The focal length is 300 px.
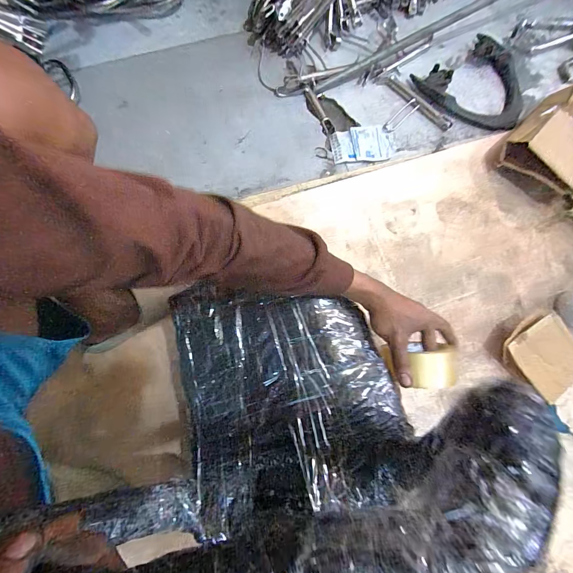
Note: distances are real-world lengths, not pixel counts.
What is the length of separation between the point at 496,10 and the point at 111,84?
118.5cm

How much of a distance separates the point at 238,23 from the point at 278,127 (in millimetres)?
404

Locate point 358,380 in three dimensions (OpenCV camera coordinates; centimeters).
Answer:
(9.4, 12.3, 39.1)

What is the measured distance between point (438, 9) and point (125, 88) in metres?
1.055

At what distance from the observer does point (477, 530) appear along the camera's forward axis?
107 mm

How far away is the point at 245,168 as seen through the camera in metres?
0.798

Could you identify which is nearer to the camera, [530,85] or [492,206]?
[492,206]

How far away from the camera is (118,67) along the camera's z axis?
92.7 centimetres

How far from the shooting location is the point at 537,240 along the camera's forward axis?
2.363ft

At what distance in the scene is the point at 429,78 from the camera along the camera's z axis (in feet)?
2.827

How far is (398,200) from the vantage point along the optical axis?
2.404ft

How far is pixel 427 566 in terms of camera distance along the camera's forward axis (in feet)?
0.348

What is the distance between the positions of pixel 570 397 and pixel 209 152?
3.398 feet

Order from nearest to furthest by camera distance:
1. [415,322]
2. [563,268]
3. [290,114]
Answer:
[415,322] < [563,268] < [290,114]

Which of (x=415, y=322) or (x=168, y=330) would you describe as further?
(x=168, y=330)

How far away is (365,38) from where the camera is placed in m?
0.932

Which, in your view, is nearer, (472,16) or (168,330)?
(168,330)

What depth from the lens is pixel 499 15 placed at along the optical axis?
1.004 meters

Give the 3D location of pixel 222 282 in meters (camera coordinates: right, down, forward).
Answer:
(-0.068, -0.004, 0.322)

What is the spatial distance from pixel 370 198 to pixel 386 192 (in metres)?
0.044

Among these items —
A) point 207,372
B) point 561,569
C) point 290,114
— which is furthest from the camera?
point 290,114

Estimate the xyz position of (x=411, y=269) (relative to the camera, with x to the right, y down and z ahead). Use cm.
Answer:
(28.8, -3.8, 69.1)

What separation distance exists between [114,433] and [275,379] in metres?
0.394
